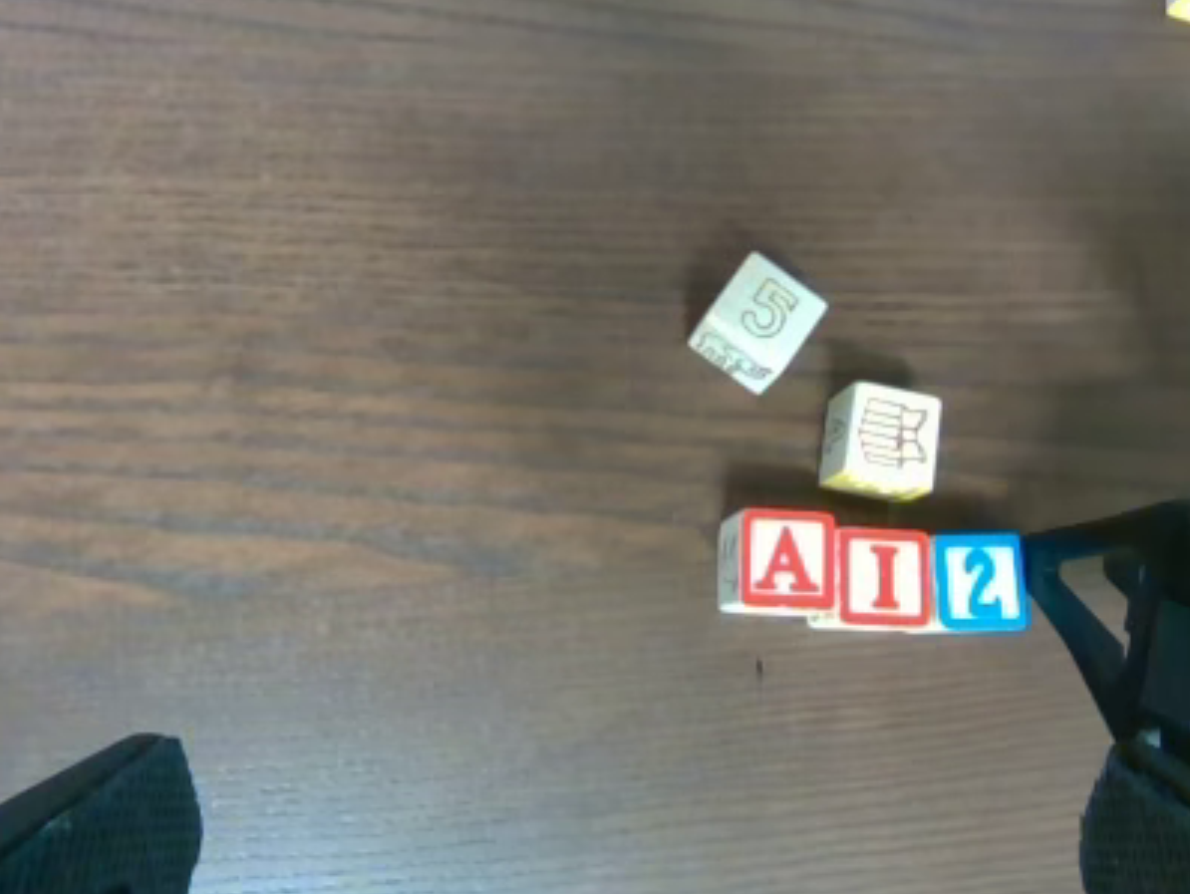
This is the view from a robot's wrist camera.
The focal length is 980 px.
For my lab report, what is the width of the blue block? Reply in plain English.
To grasp the blue block, the gripper must open about 2.7 centimetres.
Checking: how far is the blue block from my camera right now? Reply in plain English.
Seen from the camera, the blue block lies at a depth of 30.1 centimetres.
